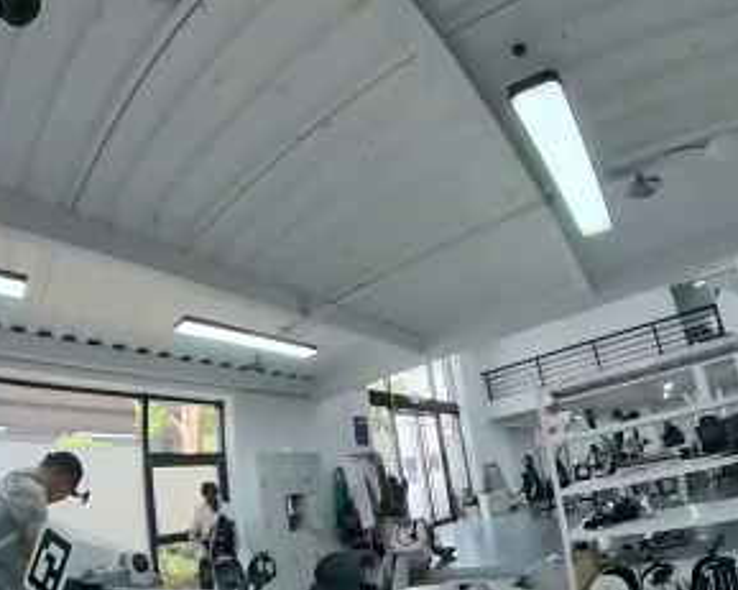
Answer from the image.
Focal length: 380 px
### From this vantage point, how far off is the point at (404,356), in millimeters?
Approx. 4400 millimeters.

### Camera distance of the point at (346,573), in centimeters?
Approx. 135.5 centimeters.

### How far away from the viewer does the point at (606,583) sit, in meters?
Approx. 1.720 meters.

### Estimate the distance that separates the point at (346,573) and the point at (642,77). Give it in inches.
Approx. 104.8 inches.

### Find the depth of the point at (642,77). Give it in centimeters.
Approx. 153.1 centimeters.

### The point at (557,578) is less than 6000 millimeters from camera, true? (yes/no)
Yes.

